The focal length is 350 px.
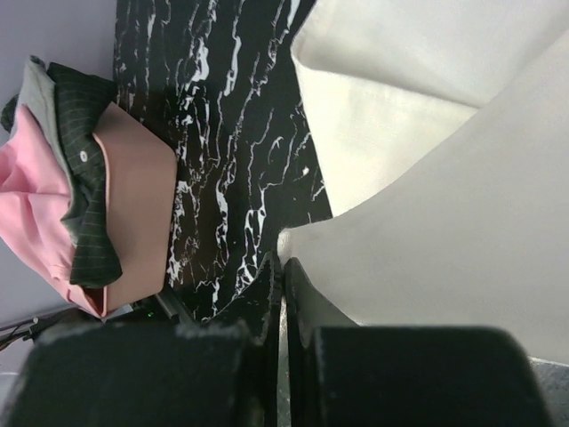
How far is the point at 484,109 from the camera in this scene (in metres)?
0.168

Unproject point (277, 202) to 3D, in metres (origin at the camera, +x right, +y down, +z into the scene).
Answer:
(-0.009, -0.013, 0.298)

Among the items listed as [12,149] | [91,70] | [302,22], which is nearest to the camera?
[302,22]

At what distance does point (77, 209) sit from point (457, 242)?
36.5 cm

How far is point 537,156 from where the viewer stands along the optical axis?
0.477ft

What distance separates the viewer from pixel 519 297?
152 mm

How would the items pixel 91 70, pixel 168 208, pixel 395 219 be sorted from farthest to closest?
pixel 91 70, pixel 168 208, pixel 395 219

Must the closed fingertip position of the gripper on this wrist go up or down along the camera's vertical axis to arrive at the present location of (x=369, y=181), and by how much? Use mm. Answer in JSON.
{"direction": "up", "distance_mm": 43}

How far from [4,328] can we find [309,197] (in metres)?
0.741

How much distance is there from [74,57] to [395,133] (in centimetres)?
52.5

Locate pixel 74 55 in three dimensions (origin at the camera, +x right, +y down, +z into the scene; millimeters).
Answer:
(-319, -241, 513)

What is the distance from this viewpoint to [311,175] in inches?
10.52

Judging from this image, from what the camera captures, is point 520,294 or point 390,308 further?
point 390,308

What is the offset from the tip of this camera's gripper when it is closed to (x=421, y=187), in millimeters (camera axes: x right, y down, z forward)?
(68, -34, 23)

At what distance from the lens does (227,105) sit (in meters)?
0.329

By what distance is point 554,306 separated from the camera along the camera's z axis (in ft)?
0.480

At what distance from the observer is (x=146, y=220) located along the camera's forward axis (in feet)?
1.347

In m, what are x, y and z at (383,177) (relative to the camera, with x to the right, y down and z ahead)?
(0.061, -0.025, 0.221)

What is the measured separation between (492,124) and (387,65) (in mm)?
78

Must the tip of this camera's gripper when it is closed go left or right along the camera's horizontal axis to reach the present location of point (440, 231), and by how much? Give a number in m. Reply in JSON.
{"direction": "right", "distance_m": 0.075}

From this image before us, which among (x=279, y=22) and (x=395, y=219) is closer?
(x=395, y=219)

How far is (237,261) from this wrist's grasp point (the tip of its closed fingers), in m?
0.213

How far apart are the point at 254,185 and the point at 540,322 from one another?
0.231 m

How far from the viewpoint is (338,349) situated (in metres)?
0.040

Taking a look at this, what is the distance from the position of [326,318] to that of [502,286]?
11.4 centimetres

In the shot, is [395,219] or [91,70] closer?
[395,219]

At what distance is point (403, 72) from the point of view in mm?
201
